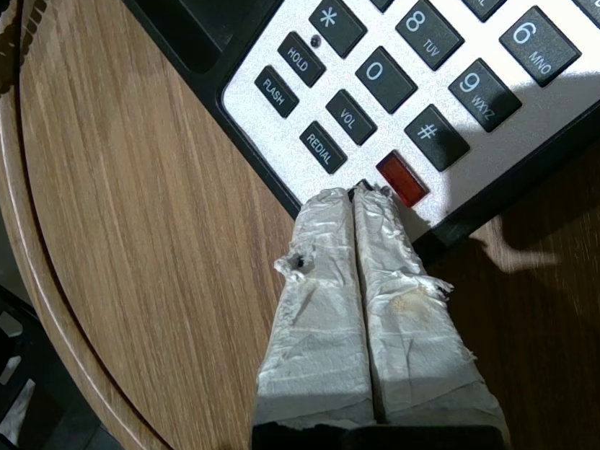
Question: How far off is the small red button at pixel <402, 178> from whoever took this picture in mm?
Answer: 119 mm

Question: Of the spot at pixel <479, 399> and the spot at pixel <150, 215>, is the latter farther from the camera? Yes or no?
Answer: yes

Question: How much extra distance from the camera does the spot at pixel <34, 166> have compared with the spot at pixel <397, 249> in mm?
Answer: 138 mm

Question: what depth is the spot at pixel <36, 190> at
Give it in mm.
Answer: 238 mm

Question: What is the depth value of the spot at pixel <585, 366> in mm?
Answer: 140 mm

Question: i need the depth for the spot at pixel <556, 372>
Give it in mm.
Answer: 144 mm

Question: Can you measure the small red button at pixel <402, 178> to the spot at pixel <585, 366> in mm?
Answer: 86 mm

